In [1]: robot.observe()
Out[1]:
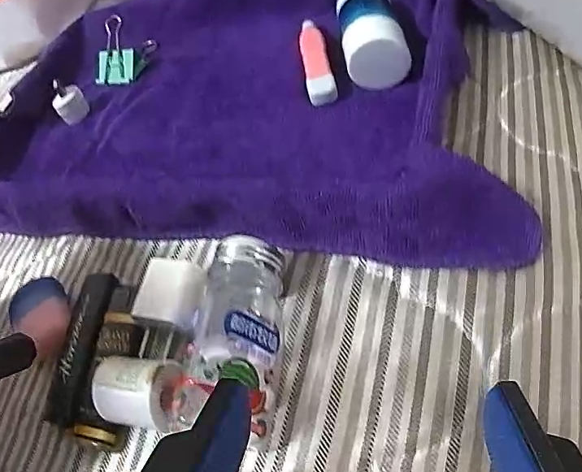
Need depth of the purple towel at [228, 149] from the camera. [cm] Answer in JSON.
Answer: {"estimate_cm": 27.7}
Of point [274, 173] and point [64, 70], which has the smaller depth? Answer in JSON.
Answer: {"estimate": "point [274, 173]"}
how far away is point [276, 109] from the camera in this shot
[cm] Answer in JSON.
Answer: {"estimate_cm": 28.7}
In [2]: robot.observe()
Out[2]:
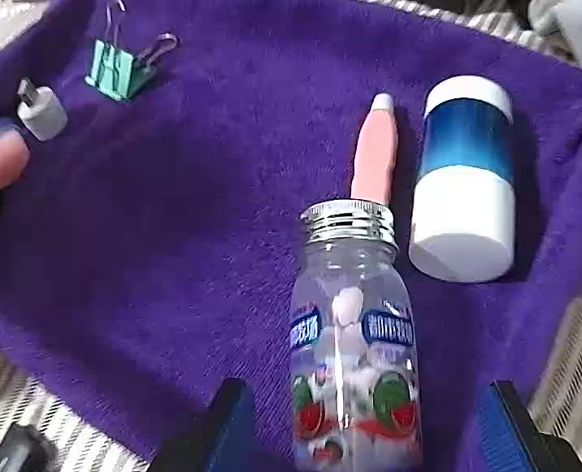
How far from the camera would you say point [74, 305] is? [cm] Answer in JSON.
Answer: {"estimate_cm": 19.9}
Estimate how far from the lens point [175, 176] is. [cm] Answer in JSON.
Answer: {"estimate_cm": 22.3}
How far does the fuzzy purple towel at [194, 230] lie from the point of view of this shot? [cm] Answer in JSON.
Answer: {"estimate_cm": 20.6}
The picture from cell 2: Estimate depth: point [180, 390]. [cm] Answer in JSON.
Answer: {"estimate_cm": 17.2}
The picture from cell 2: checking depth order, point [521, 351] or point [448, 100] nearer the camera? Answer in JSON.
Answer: {"estimate": "point [521, 351]"}
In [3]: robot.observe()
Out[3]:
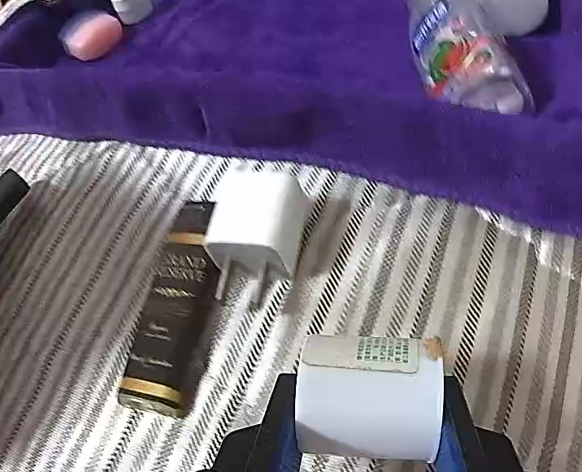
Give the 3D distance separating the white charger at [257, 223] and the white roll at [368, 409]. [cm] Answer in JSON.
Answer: {"estimate_cm": 7.6}
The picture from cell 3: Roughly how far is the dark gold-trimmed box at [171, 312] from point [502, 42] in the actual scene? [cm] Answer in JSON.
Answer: {"estimate_cm": 15.2}
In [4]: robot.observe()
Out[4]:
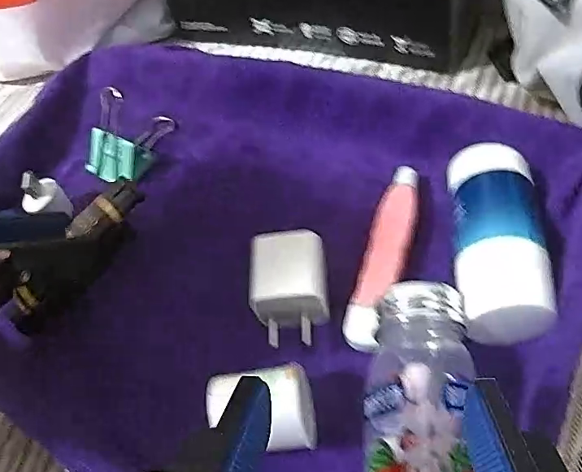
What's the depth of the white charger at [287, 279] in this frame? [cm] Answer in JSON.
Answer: {"estimate_cm": 18.5}
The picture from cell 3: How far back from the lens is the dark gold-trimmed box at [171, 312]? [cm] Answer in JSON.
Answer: {"estimate_cm": 16.2}
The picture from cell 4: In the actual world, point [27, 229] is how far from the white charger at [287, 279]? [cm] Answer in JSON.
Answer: {"estimate_cm": 12.7}
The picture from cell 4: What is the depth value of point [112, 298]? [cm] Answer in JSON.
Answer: {"estimate_cm": 22.9}
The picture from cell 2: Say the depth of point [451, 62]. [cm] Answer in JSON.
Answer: {"estimate_cm": 20.6}
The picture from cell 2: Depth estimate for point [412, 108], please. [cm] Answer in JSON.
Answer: {"estimate_cm": 21.7}
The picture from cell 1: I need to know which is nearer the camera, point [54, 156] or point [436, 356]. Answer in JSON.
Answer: {"estimate": "point [436, 356]"}
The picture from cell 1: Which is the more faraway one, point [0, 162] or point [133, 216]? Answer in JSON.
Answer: {"estimate": "point [0, 162]"}
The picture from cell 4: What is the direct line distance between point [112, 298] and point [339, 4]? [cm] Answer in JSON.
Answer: {"estimate_cm": 20.8}
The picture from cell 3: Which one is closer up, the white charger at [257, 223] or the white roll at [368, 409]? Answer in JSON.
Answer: {"estimate": "white roll"}
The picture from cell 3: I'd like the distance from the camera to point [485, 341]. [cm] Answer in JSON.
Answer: {"estimate_cm": 14.3}
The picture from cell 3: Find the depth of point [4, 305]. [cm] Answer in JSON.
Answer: {"estimate_cm": 19.5}
